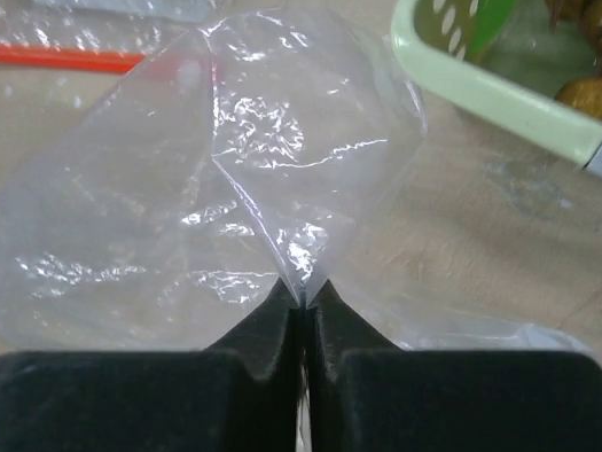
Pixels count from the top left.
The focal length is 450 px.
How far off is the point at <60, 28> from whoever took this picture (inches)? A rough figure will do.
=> Approx. 12 inches.
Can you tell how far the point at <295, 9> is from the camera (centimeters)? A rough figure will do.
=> Approx. 23 centimeters.
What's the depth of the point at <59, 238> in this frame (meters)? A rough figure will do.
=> Approx. 0.28 meters.
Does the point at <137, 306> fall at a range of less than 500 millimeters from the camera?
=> Yes.
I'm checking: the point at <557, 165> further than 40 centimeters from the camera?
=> No.
